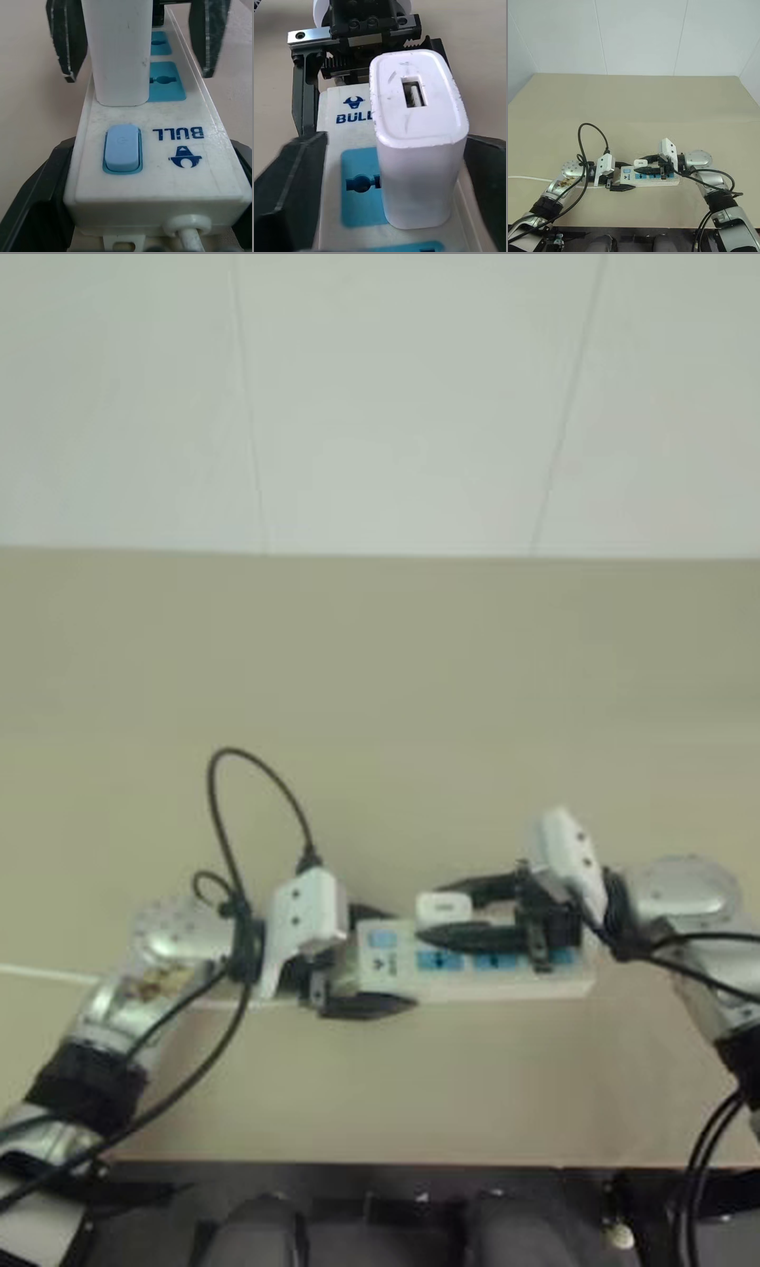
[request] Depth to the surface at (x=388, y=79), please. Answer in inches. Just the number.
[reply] 4
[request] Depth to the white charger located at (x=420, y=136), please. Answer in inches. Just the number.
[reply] 3
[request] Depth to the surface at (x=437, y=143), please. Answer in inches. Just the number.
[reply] 3
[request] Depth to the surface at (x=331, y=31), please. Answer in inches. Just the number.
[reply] 6
